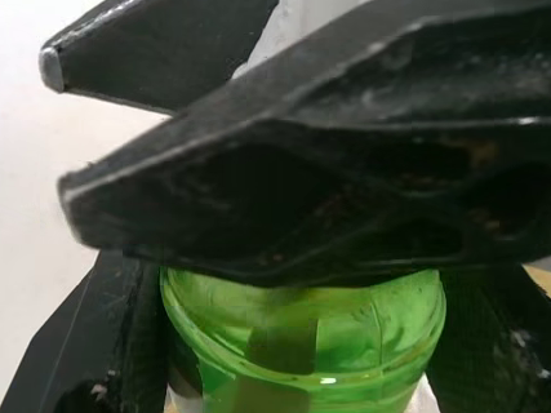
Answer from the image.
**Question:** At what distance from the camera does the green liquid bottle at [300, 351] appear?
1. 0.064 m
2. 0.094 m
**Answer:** 1

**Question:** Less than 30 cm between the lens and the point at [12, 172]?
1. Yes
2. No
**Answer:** 1

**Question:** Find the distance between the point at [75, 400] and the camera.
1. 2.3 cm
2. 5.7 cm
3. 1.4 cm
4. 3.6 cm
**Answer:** 2

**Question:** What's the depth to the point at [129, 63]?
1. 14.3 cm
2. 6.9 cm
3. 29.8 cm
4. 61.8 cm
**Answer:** 2

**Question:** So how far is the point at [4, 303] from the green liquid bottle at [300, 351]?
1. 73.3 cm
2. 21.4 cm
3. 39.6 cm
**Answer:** 2

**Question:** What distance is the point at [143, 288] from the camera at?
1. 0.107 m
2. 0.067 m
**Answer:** 2

